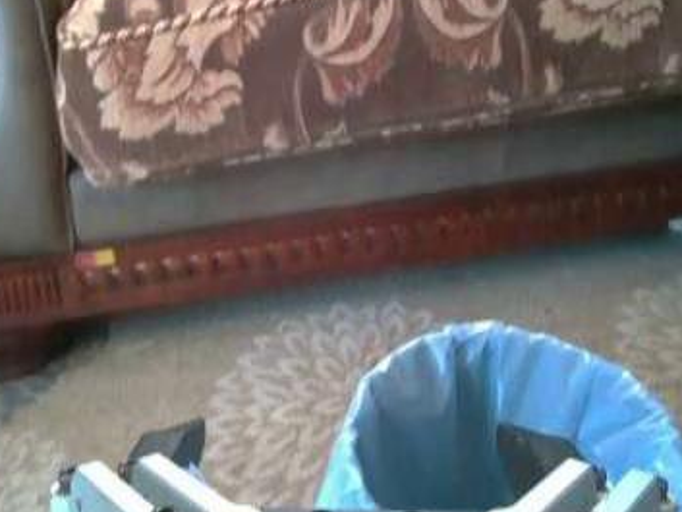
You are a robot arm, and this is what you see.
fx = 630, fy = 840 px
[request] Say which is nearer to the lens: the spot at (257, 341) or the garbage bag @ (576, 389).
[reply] Looks like the garbage bag @ (576, 389).
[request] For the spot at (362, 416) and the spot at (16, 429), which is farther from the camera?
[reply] Looks like the spot at (16, 429).
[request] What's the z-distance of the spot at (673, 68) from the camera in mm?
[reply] Around 919 mm.
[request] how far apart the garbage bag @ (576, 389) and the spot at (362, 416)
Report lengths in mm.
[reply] About 167 mm, straight-line.
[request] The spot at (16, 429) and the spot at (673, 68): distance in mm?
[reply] Around 1025 mm, point to point.
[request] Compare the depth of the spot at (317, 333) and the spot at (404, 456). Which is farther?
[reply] That would be the spot at (317, 333).
